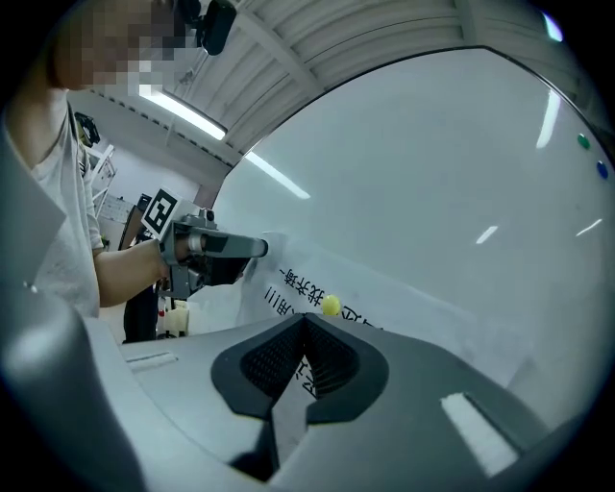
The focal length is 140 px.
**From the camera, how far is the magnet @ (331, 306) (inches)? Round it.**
5

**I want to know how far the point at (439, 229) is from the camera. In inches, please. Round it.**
3

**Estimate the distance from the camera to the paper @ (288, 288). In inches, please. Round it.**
7

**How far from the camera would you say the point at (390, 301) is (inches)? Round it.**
4

